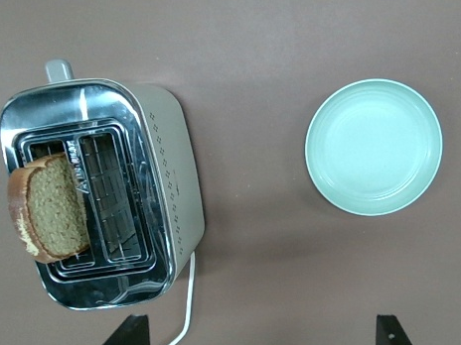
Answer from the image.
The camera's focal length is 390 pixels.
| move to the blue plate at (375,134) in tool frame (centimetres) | 14 to the right, 9 up, 41 forward |
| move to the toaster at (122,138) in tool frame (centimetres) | 16 to the left, 8 up, 24 forward |
